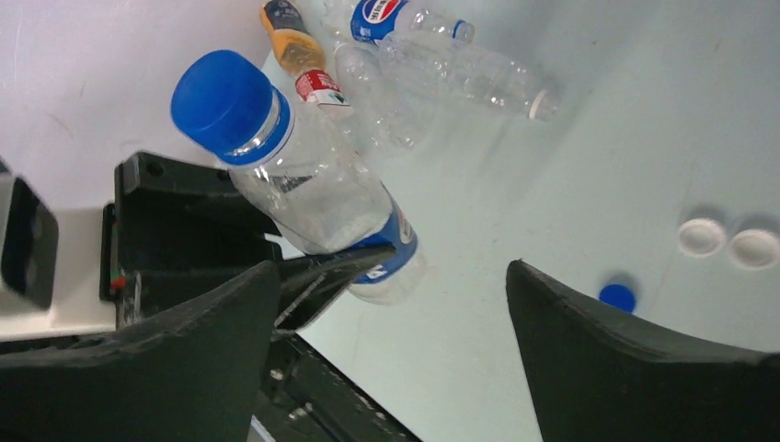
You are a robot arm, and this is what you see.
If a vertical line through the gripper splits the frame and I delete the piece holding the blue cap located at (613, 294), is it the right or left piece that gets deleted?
Right.
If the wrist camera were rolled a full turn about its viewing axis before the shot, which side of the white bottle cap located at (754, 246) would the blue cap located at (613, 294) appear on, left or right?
Left.
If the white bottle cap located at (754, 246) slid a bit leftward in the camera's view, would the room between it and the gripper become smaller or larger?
Smaller.
